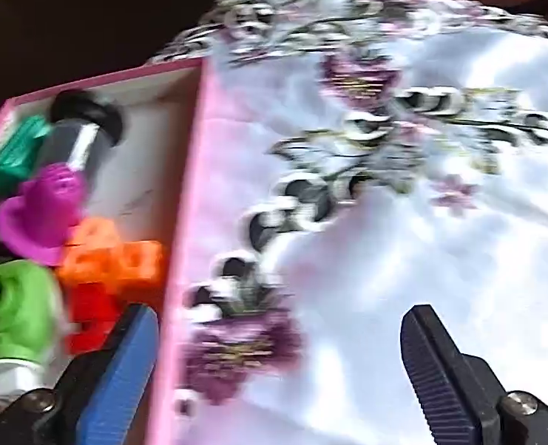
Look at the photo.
The scene depth at pixel (508, 63) is 31.2 centimeters.
Pixel (262, 83) lies at roughly 32.7 centimeters from the camera.
From where the picture was taken, pixel (509, 280) is about 21.2 centimeters away.
